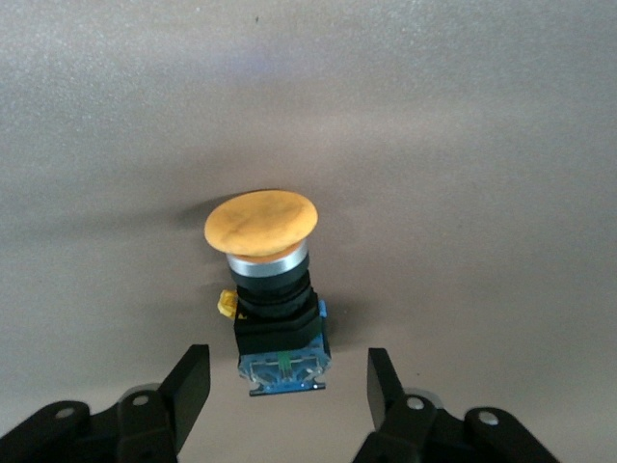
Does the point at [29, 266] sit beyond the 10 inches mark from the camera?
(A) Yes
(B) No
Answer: (B) No
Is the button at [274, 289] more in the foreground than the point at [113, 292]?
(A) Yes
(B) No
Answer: (A) Yes
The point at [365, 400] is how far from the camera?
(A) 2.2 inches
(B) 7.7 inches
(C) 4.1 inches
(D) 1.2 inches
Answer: (B) 7.7 inches
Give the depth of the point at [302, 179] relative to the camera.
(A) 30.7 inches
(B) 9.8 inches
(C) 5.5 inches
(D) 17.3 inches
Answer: (C) 5.5 inches
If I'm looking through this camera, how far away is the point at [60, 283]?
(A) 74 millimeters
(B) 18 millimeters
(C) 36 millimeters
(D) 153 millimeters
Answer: (D) 153 millimeters
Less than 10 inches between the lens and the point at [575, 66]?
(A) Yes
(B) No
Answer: (A) Yes
